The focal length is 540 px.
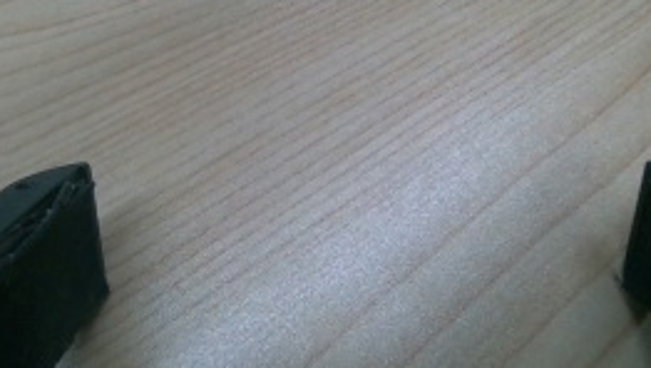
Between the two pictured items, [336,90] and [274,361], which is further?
[336,90]

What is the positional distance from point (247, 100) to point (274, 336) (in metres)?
0.05

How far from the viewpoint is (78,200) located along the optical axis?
7.4 cm

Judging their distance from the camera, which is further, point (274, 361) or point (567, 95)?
point (567, 95)

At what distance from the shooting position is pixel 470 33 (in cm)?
12.1

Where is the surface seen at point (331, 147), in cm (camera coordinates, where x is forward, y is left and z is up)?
(11.0, -0.1, 0.7)

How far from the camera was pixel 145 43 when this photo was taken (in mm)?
117

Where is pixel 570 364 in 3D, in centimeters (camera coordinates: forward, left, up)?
(9.6, -4.2, -3.1)

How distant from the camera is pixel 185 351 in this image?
9.4cm

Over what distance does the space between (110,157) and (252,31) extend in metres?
0.04

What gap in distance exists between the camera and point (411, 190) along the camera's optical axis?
10.7 cm

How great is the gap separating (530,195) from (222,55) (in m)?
0.07

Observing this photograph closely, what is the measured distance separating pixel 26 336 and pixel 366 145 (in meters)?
0.07

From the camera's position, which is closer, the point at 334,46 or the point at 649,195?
the point at 649,195

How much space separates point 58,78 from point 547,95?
0.346ft

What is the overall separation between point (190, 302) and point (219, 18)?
63 millimetres

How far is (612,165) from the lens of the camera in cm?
11.1

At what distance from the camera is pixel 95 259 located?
0.268 ft

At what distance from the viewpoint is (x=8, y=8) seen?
0.12 metres

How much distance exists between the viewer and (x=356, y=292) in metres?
0.10

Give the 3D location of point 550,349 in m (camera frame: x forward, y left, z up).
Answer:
(0.097, -0.039, -0.029)
